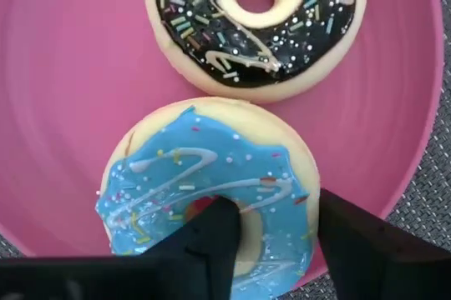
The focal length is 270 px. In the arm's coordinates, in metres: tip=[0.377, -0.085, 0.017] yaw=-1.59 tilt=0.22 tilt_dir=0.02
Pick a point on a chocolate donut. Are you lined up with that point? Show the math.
Chocolate donut: pixel (254, 37)
Where the gripper would land: (277, 198)
Offset right in the picture ~ -0.009 m
Offset up in the picture ~ 0.059 m
Picture right, in the arm's axes = (cos(yaw), sin(yaw)) = (cos(-1.59), sin(-1.59)) = (-0.019, -1.000)
Picture up, in the arm's axes = (-sin(yaw), cos(yaw)) = (1.000, -0.019)
Move = offset right * picture right + offset up * picture up = -0.009 * (-0.019, -1.000) + 0.059 * (1.000, -0.019) = (0.059, 0.008) m
New position = tip + move = (0.377, -0.085) + (0.059, 0.008) = (0.436, -0.077) m
Length of the move = sqrt(0.059**2 + 0.008**2) = 0.060 m
Lined up (within 0.02 m)? 0.060 >= 0.02, so no
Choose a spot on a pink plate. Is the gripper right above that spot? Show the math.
Pink plate: pixel (58, 125)
Where the gripper would land: (277, 198)
Offset right in the picture ~ -0.099 m
Offset up in the picture ~ 0.028 m
Picture right, in the arm's axes = (cos(yaw), sin(yaw)) = (cos(-1.59), sin(-1.59)) = (-0.019, -1.000)
Picture up, in the arm's axes = (-sin(yaw), cos(yaw)) = (1.000, -0.019)
Move = offset right * picture right + offset up * picture up = -0.099 * (-0.019, -1.000) + 0.028 * (1.000, -0.019) = (0.030, 0.098) m
New position = tip + move = (0.377, -0.085) + (0.030, 0.098) = (0.407, 0.013) m
Length of the move = sqrt(0.030**2 + 0.098**2) = 0.102 m
Lined up (within 0.02 m)? 0.102 >= 0.02, so no
